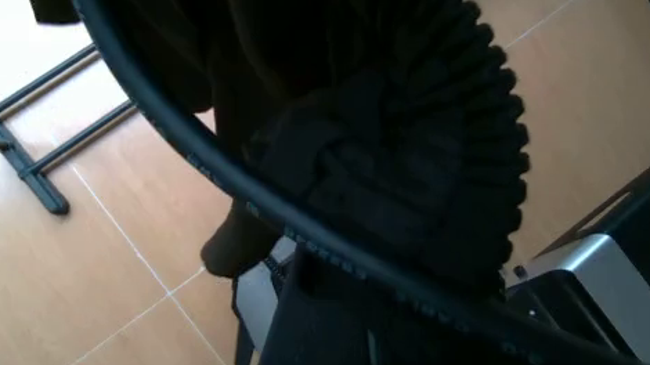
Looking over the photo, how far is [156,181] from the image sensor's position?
113.4 centimetres

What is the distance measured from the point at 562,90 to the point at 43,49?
1.403 meters

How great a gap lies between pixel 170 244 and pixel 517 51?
1097 millimetres

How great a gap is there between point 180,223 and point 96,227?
0.653 feet

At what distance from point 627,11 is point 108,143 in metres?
1.546

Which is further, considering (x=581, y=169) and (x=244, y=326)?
(x=581, y=169)

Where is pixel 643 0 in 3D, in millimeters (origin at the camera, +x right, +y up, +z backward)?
(994, 568, -1365)

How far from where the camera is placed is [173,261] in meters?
1.134

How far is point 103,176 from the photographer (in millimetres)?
1117

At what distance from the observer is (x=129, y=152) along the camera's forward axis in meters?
1.127

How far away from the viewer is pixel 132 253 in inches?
44.14

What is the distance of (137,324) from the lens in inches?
43.99

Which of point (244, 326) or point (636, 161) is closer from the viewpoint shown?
point (244, 326)

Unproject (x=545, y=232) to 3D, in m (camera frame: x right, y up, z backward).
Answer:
(0.639, -0.146, -1.285)

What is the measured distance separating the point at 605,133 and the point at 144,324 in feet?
4.576

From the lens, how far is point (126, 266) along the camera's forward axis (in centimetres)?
111.9

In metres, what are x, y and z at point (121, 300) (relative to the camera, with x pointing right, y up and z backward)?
(-0.498, -0.290, -1.114)

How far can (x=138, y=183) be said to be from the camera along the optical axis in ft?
3.703

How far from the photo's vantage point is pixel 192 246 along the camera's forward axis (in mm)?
1143

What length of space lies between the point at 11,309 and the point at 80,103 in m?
0.518
